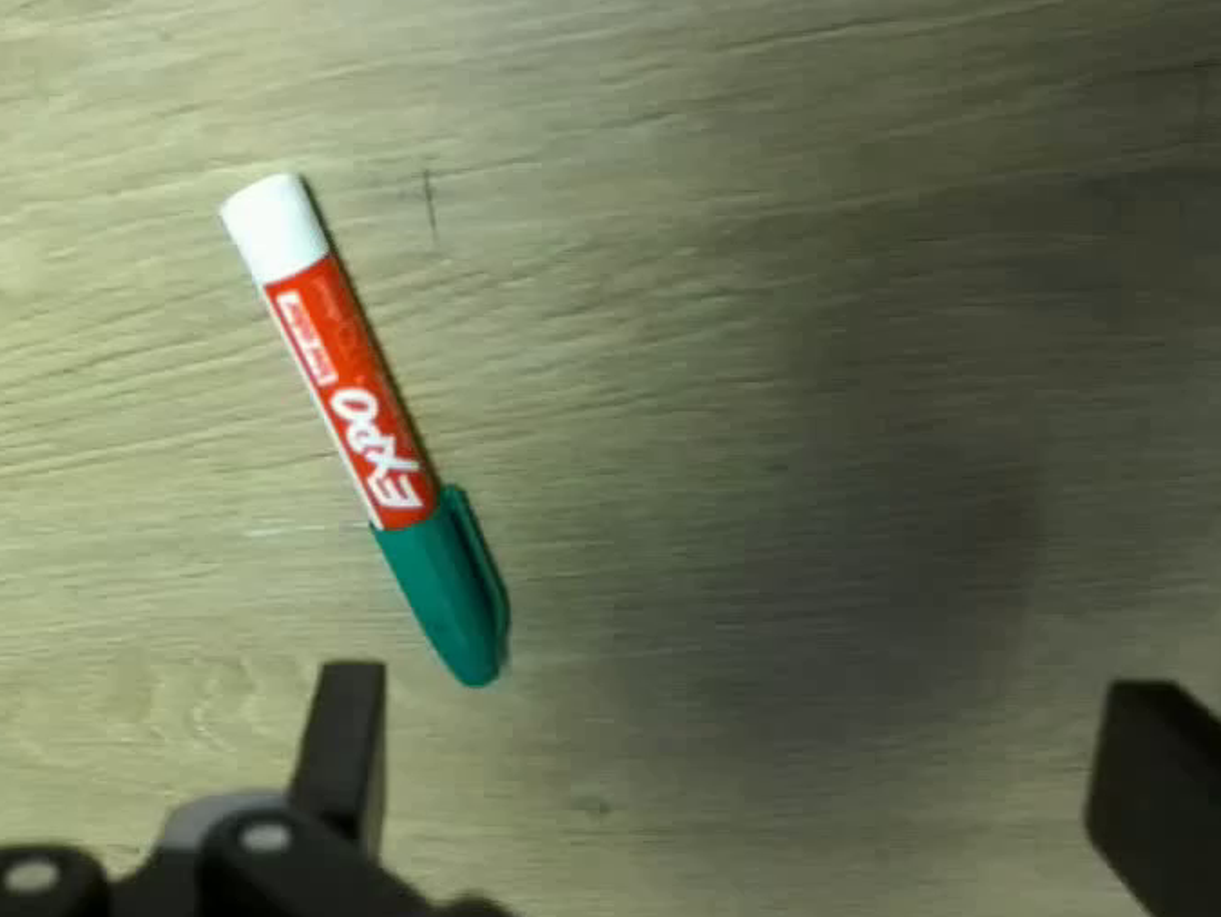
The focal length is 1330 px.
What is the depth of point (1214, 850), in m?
0.133
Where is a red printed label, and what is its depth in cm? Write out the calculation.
Pixel: (355, 395)
Endpoints: (298, 274), (417, 523)
Size in the image = sqrt((417 - 298)^2 + (523 - 274)^2) = 276 px
Real size ≈ 6.5 cm
Distance = focal length * real size / size in the image = 1330 * 6.5 / 276 = 31.3 cm
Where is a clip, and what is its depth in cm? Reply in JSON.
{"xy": [482, 564], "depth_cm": 33.1}
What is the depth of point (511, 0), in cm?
26.2
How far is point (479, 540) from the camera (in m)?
0.327
